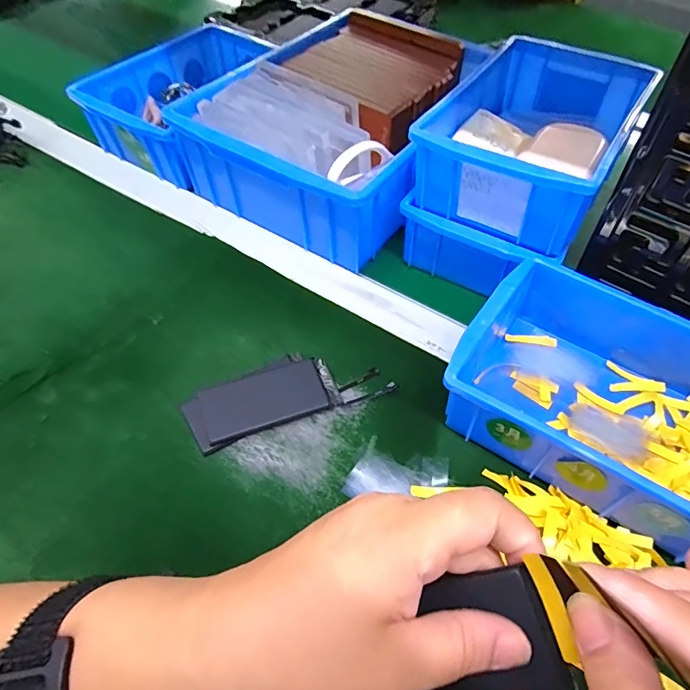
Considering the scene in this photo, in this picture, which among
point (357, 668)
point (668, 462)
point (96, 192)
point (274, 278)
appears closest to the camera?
point (357, 668)

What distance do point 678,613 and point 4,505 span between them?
350 mm

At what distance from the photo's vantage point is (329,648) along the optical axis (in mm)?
135

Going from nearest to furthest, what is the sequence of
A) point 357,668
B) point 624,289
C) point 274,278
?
1. point 357,668
2. point 624,289
3. point 274,278

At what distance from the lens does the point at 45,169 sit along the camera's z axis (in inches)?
20.30

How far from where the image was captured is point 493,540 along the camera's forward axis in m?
0.155

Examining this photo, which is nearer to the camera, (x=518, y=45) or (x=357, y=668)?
(x=357, y=668)

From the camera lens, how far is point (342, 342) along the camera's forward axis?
36.7cm

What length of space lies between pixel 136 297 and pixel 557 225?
1.053 feet

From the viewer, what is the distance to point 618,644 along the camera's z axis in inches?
4.91

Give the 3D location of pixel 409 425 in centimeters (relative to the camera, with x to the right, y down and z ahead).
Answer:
(4.6, 5.7, 32.0)

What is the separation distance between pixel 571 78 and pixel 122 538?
498 mm

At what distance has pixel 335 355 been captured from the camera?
0.361m

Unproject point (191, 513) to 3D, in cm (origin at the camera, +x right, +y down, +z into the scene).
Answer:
(-9.4, 10.5, 28.9)

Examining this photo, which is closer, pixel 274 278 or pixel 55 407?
pixel 55 407

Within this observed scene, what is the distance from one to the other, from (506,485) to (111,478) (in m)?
0.251

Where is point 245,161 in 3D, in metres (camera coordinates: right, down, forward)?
(-0.077, -0.143, 0.390)

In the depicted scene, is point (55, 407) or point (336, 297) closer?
point (55, 407)

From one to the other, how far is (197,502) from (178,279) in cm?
19.9

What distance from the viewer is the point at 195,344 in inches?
14.29

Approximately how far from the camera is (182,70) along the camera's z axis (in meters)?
0.563

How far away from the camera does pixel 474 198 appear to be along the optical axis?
1.119 ft

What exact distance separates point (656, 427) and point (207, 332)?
33.0cm
